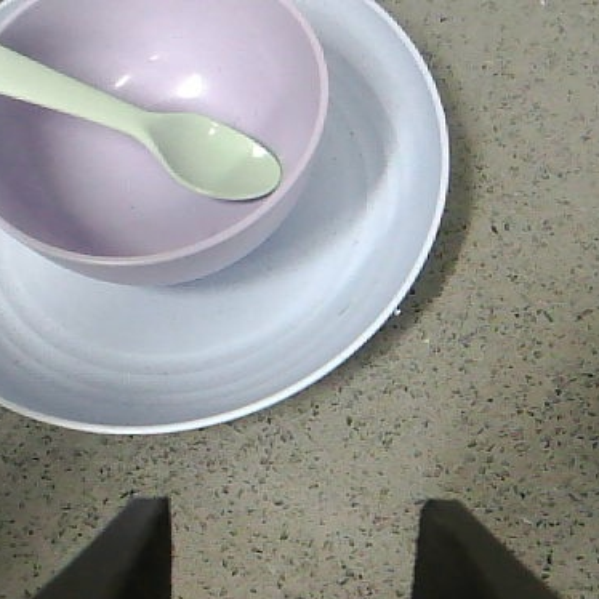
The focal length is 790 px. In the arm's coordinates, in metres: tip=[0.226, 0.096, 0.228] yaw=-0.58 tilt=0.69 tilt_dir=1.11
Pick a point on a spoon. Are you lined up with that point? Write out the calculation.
Spoon: pixel (218, 160)
Where the gripper would land if it went straight down: (332, 590)
Gap right in the image ≈ -0.047 m
Gap up in the image ≈ 0.169 m
Image right, in the arm's axes = (cos(yaw), sin(yaw)) = (cos(-0.58), sin(-0.58)) = (0.836, -0.548)
Image up, in the arm's axes = (-sin(yaw), cos(yaw)) = (0.548, 0.836)
Move = gap right * image right + gap up * image up = -0.047 * (0.836, -0.548) + 0.169 * (0.548, 0.836) = (0.053, 0.167) m
Goal = tip + move = (0.226, 0.096) + (0.053, 0.167) = (0.279, 0.263) m
Length of the move = sqrt(0.053^2 + 0.167^2) = 0.175 m
Lined up (within 0.02 m)? 0.175 >= 0.02, so no
